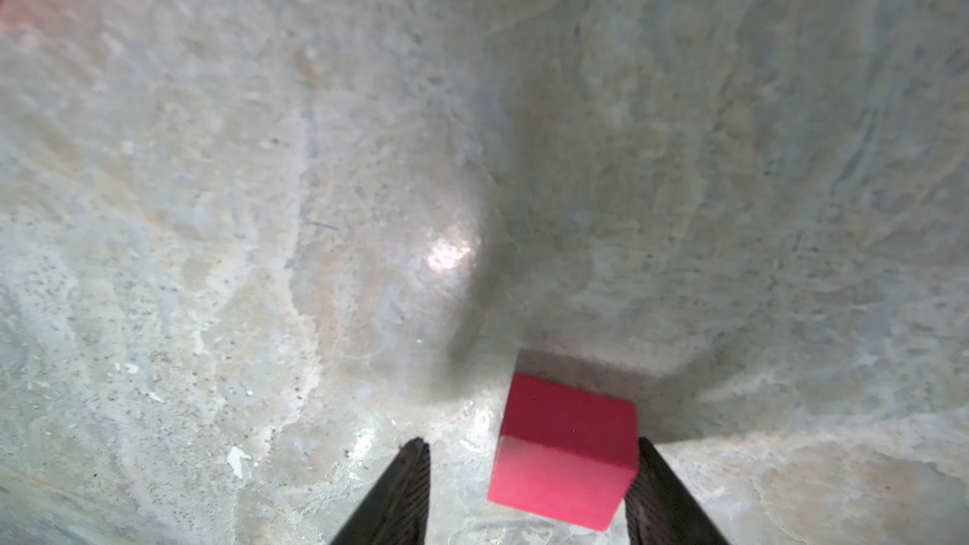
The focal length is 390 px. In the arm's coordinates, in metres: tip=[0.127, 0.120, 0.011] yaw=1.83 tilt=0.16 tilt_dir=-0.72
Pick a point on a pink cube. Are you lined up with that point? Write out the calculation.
Pink cube: pixel (562, 458)
Going straight down, the gripper lands at: (528, 457)
Gap right in the image ≈ 0.008 m
Gap up in the image ≈ 0.009 m
Image right, in the arm's axes = (cos(yaw), sin(yaw)) = (cos(1.83), sin(1.83)) = (-0.256, 0.967)
Image up, in the arm's axes = (-sin(yaw), cos(yaw)) = (-0.967, -0.256)
Move = gap right × image right + gap up × image up = 0.008 × (-0.256, 0.967) + 0.009 × (-0.967, -0.256) = (-0.011, 0.005) m
Target = tip + move = (0.127, 0.120) + (-0.011, 0.005) = (0.116, 0.125) m
Length of the move = √((-0.011)² + 0.005²) = 0.012 m
Lined up (within 0.02 m)? 0.012 < 0.02, so yes
